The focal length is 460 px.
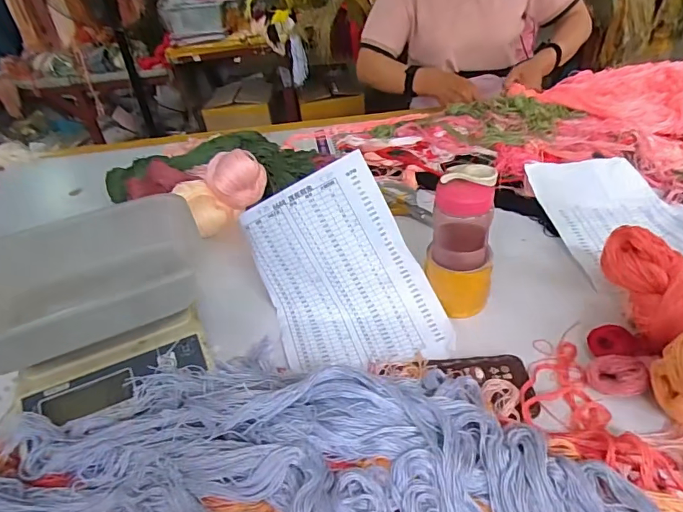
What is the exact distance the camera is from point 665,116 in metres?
0.856

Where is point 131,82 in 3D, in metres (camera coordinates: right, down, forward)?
(-0.895, -0.740, 1.951)

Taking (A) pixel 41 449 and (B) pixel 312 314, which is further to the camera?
(B) pixel 312 314

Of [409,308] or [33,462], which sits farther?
[409,308]

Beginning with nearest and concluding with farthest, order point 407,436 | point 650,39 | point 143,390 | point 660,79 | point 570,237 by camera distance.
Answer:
point 407,436
point 143,390
point 570,237
point 660,79
point 650,39

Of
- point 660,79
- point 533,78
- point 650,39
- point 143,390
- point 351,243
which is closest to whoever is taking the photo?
point 143,390

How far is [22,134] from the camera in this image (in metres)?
2.241

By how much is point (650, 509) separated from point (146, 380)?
1.555 feet

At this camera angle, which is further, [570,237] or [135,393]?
[570,237]

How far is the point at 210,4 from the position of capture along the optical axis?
1905mm

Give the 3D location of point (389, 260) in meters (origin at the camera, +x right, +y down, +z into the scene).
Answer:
(0.061, 0.005, 0.581)

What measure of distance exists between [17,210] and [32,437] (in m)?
0.754

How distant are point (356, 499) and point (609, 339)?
33.7 cm

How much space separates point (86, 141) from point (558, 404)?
264.1 cm

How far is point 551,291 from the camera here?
623 mm

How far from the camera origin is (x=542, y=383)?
49.8cm

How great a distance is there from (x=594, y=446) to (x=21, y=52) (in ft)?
8.691

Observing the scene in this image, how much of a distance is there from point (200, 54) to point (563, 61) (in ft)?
4.755

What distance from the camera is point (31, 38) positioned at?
2.077 meters

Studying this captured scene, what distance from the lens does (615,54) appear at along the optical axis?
1.989 meters

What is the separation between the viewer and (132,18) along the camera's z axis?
2.107 meters

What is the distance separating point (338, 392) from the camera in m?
0.456

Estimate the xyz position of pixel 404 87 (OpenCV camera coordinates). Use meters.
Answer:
(0.154, -0.411, 1.120)
